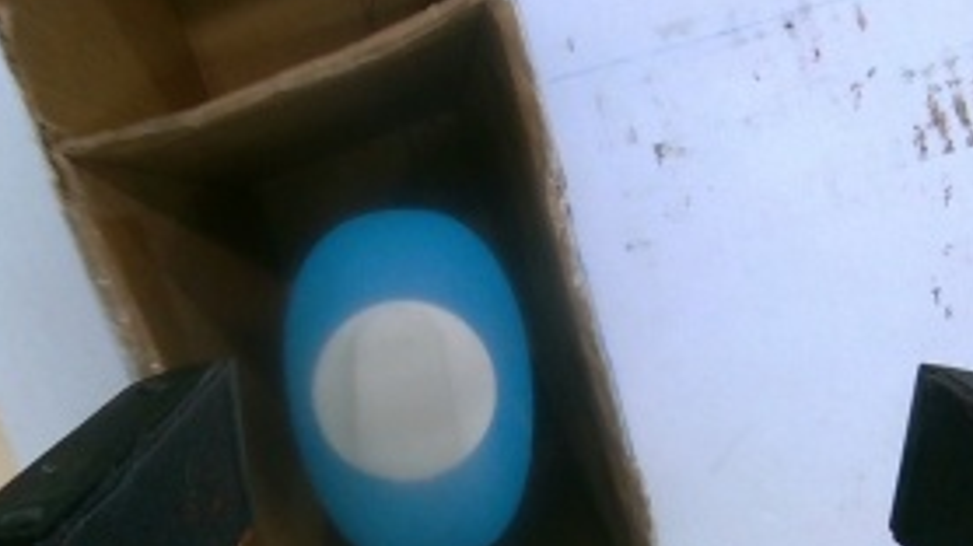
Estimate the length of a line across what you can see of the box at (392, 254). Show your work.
True span ≈ 9.9 cm
Endpoints: (129, 353), (559, 192)
Span in pixels = √((559 - 129)² + (353 - 192)²) = 459 px
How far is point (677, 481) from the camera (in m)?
0.344
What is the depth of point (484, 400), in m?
0.148
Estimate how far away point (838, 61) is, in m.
0.326
